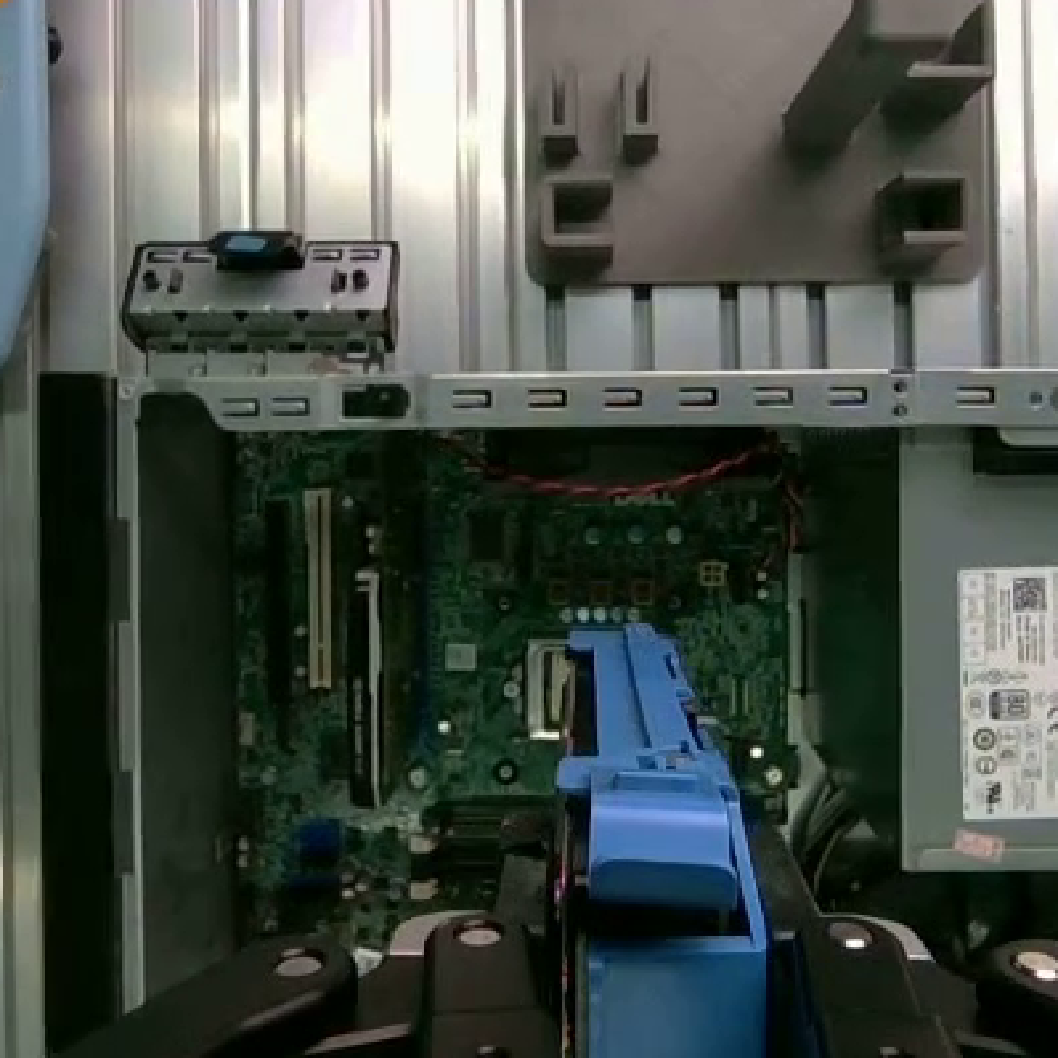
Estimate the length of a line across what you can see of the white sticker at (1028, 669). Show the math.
Physical size ≈ 7.7 cm
Endpoints: (1027, 568), (1031, 817)
Size in pixels = sqrt((1031 - 1027)^2 + (817 - 568)^2) = 249 px
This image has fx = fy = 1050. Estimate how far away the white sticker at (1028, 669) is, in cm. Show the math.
Depth = focal length * physical size / size in pixels = 1050 * 7.7 / 249 = 32.5 cm
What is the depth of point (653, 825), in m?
0.12
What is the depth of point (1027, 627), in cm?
32.1
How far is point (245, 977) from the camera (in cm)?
10.0
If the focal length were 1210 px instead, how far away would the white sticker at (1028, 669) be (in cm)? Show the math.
Depth = focal length * physical size / size in pixels = 1210 * 7.7 / 249 = 37.4 cm
